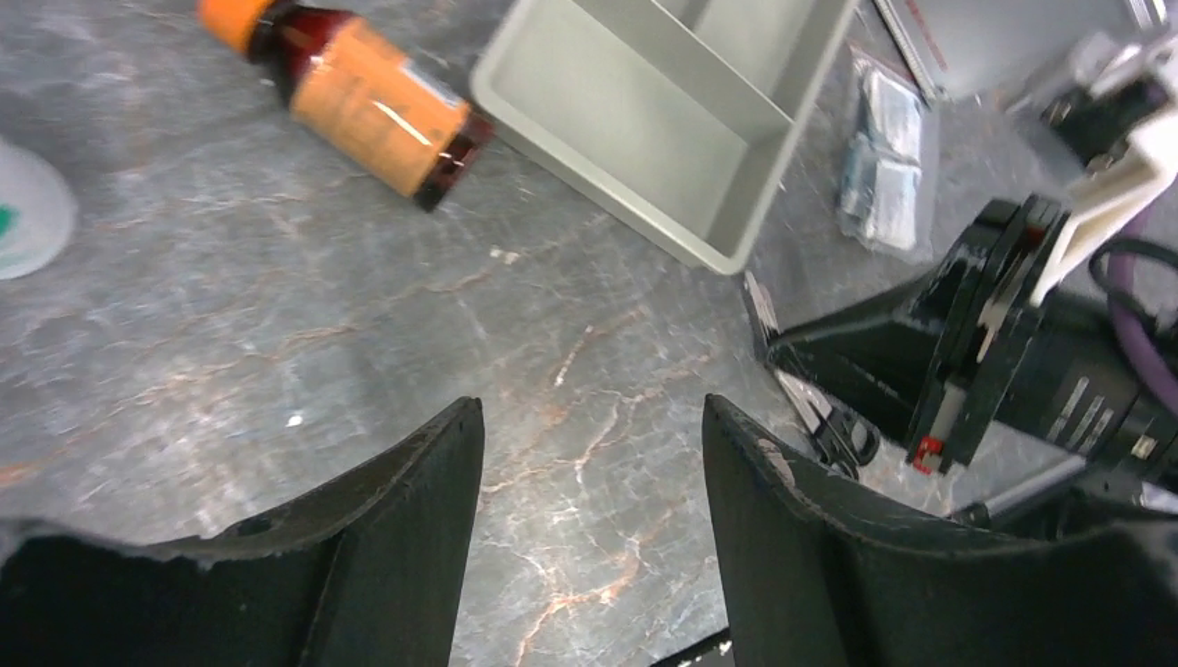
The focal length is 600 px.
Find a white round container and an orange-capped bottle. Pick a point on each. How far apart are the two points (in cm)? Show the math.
White round container: at (38, 204), depth ≈ 18.3 cm
Orange-capped bottle: at (357, 93), depth ≈ 20.4 cm
Difference in the image plane ≈ 9.9 cm
Depth difference = 20.4 - 18.3 = 2.1 cm
Straight-line distance = √(difference in the image plane² + depth difference²) = √(9.9² + 2.1²) = 10.1 cm
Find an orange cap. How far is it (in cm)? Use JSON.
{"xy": [227, 27], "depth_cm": 20.0}
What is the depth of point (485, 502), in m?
0.263
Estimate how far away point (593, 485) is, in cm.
28.4
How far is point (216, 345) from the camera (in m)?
0.222
